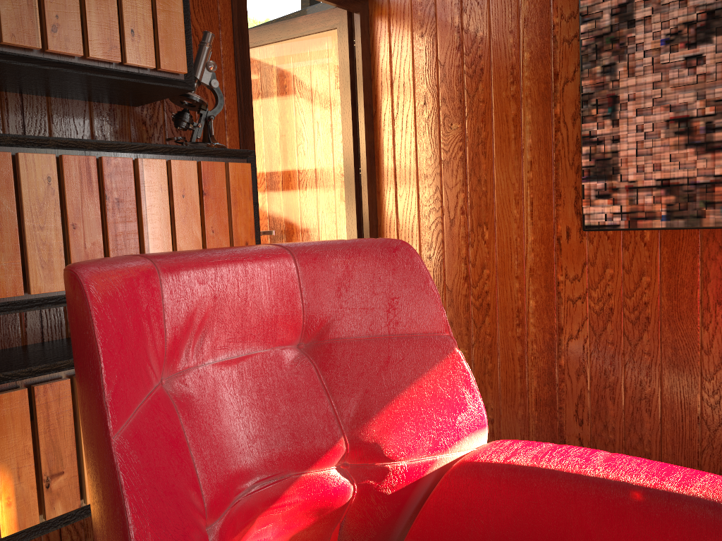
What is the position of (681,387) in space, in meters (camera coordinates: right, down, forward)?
(1.04, 0.38, 2.03)

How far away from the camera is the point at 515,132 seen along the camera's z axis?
7.63 ft

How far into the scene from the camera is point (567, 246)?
224 cm

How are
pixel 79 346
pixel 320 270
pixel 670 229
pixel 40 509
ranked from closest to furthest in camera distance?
pixel 79 346, pixel 320 270, pixel 40 509, pixel 670 229

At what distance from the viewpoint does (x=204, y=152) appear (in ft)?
5.72

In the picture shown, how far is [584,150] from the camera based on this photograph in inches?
82.7

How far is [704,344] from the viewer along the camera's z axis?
198 cm

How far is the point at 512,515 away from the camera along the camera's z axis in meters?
0.85

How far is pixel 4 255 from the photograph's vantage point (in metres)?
1.33

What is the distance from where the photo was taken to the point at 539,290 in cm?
232

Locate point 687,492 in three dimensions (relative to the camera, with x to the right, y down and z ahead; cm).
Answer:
(38, 26, 73)

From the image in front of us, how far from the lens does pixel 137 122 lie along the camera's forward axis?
190 cm

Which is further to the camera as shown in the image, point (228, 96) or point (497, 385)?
point (497, 385)

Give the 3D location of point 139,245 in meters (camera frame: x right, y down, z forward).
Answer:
(-0.57, -0.06, 1.60)

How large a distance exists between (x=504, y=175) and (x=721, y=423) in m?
1.11

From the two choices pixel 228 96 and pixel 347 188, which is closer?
pixel 228 96

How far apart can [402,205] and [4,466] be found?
5.87ft

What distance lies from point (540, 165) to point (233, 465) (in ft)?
5.83

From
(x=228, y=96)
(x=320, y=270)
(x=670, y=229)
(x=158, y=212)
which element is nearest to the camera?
(x=320, y=270)

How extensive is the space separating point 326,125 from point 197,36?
34.1 inches

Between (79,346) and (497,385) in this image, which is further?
(497,385)

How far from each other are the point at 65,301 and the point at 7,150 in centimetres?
36

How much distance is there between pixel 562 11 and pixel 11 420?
6.79 feet
